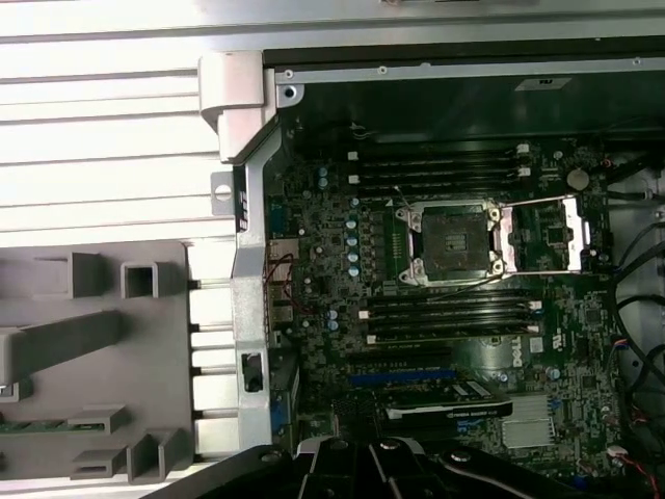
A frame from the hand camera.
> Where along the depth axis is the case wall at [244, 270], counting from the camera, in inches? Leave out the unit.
8.4
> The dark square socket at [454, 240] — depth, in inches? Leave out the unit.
14.3
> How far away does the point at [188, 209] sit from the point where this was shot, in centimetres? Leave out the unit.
38.3
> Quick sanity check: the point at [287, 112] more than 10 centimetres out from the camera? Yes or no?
Yes
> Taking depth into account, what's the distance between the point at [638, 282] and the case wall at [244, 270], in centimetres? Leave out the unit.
37.2
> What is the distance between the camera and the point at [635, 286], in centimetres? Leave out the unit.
38.0
